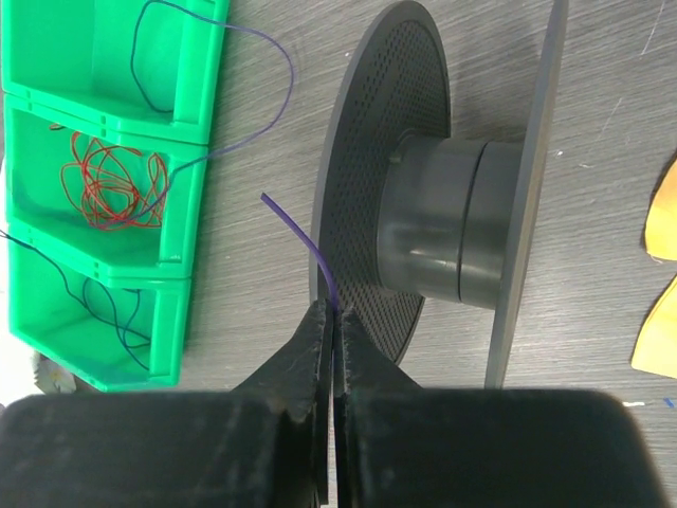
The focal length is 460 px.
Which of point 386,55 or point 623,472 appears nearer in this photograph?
point 623,472

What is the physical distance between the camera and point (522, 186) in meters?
0.128

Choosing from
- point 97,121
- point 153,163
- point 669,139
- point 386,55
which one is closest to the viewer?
point 386,55

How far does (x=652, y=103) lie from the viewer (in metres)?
0.266

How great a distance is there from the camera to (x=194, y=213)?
394mm

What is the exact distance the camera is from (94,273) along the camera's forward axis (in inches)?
15.39

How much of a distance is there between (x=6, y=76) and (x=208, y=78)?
0.181m

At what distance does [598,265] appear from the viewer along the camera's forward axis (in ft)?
0.975

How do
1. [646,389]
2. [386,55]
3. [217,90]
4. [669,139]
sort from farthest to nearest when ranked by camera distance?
[217,90] > [646,389] > [669,139] > [386,55]

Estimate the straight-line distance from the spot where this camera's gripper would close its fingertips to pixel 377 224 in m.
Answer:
0.066

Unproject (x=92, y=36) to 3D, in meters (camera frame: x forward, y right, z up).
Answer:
(0.432, -0.232, 0.205)

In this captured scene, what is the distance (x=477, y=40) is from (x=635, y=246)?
0.546ft

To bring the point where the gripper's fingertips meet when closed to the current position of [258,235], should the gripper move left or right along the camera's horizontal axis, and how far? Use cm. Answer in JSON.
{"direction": "left", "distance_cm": 6.9}

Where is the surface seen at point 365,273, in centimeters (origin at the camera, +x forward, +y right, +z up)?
(19.9, 1.2, -0.8)

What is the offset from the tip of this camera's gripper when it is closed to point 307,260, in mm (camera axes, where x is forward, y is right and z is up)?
(243, -25, 14)

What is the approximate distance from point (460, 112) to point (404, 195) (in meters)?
0.144

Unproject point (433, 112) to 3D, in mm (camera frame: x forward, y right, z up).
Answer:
(247, 51, 76)

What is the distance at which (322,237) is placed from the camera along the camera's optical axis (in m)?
0.156

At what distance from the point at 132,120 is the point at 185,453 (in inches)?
14.28

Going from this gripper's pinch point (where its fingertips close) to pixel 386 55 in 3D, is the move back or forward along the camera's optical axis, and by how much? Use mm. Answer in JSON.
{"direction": "forward", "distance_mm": 31}

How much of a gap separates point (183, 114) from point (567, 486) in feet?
1.241

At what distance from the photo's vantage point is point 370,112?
17.7 centimetres

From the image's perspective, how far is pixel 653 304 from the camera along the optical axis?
28.8 cm

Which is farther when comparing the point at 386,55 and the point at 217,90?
the point at 217,90

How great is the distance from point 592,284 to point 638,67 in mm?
135

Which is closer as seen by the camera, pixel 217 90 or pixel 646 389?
pixel 646 389

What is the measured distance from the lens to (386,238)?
0.205m
